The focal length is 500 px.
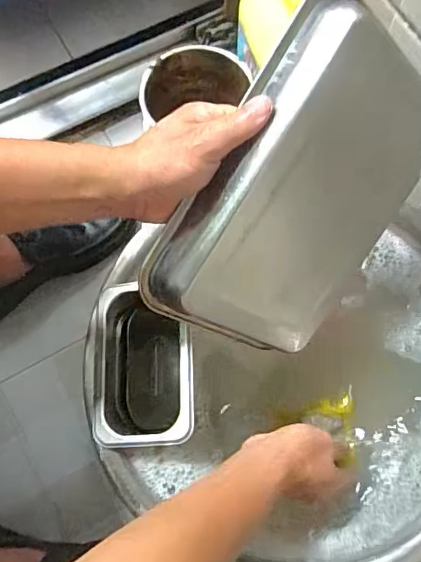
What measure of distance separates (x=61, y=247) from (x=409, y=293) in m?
0.451

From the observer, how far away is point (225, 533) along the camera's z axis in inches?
13.64

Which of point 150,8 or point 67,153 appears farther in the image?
point 150,8

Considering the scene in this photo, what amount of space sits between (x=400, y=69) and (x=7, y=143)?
0.310 meters

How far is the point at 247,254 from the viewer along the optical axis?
1.375ft

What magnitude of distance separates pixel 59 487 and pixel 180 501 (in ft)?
1.096

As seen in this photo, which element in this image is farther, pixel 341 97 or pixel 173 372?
pixel 173 372

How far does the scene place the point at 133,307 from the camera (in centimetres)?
57.8

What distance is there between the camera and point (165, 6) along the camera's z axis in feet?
2.886

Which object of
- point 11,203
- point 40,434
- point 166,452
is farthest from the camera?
point 40,434

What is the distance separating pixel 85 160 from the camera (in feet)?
1.234

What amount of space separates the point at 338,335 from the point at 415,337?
88 mm

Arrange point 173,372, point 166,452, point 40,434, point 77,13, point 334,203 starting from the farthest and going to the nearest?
point 77,13
point 40,434
point 173,372
point 166,452
point 334,203

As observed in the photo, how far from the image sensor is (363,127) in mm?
422

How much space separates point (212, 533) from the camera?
34.2 cm

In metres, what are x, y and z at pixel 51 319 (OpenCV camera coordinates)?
(-0.222, 0.053, 0.707)

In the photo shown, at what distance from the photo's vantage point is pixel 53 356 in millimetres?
700

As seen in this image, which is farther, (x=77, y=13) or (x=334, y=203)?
(x=77, y=13)

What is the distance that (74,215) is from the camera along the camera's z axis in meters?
0.399

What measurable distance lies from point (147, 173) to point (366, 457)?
1.254ft

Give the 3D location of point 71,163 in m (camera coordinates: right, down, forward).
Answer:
(-0.102, -0.087, 0.374)

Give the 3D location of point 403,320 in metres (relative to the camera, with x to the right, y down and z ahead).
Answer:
(0.225, 0.046, 0.576)

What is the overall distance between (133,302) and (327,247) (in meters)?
0.236
